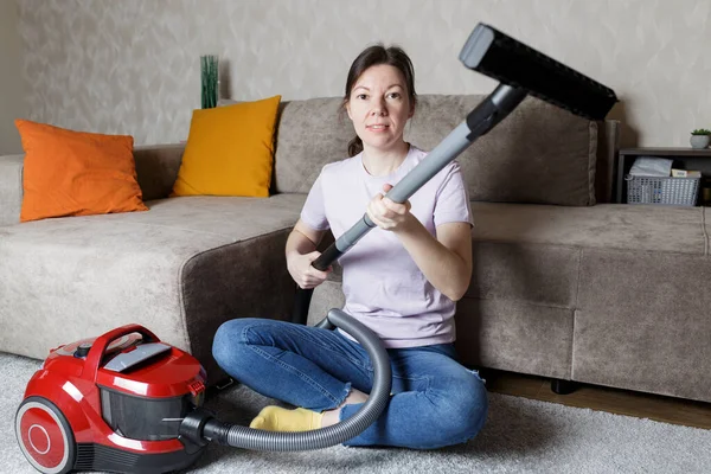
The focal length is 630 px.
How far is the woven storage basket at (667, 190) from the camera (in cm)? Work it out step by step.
Endpoints: (626, 189), (699, 192)
Real size ≈ 26.4 cm
Apparent size = √((699 - 626)² + (192 - 189)²) = 73 px
Distance from the camera = focal length × real size / apparent size = 630 × 26.4 / 73 = 227.8 cm
